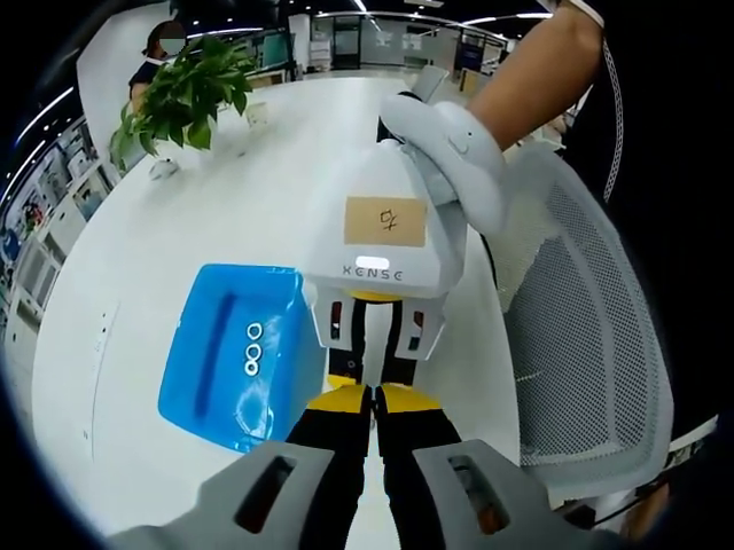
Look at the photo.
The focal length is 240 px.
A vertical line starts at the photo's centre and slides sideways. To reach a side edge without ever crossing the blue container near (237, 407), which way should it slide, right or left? Right
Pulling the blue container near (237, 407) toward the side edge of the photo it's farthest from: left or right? Right
